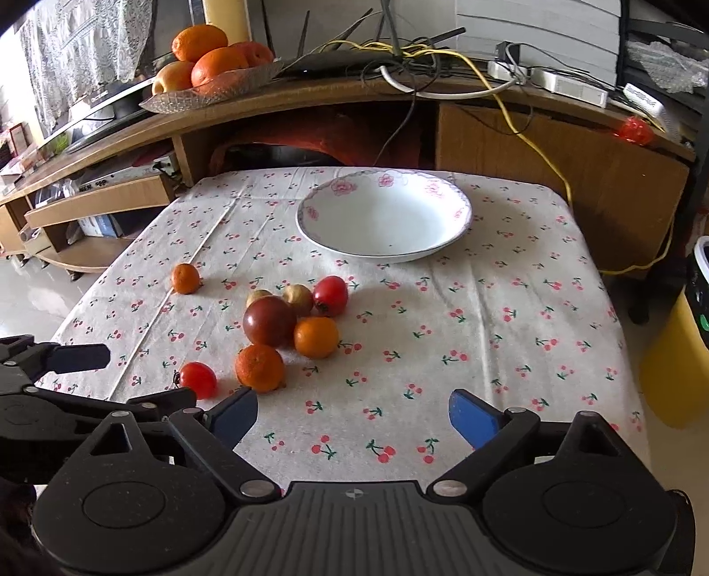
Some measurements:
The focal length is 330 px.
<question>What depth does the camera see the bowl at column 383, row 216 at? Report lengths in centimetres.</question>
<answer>36 cm</answer>
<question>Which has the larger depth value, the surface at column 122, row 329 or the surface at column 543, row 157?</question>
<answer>The surface at column 543, row 157</answer>
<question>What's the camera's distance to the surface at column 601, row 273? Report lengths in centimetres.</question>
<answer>42 cm</answer>
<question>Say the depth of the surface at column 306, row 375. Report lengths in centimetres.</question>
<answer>24 cm</answer>
